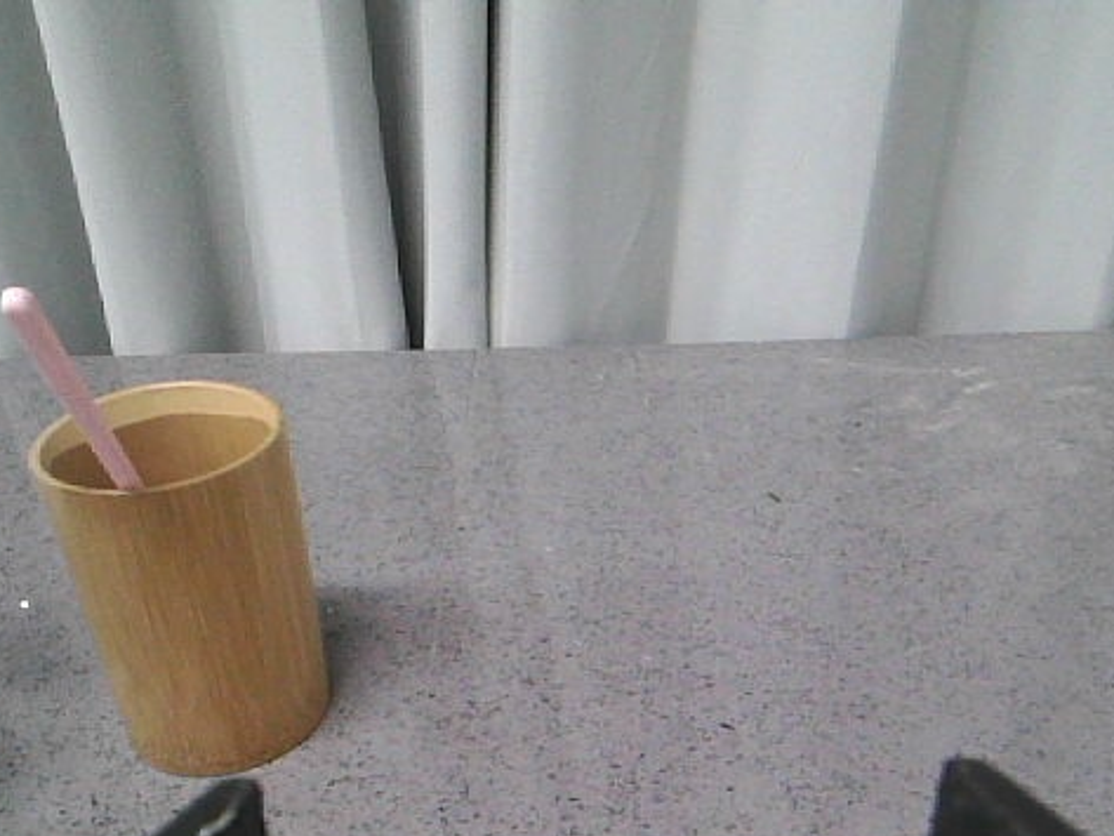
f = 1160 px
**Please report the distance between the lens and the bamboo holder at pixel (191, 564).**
Roughly 15.2 in

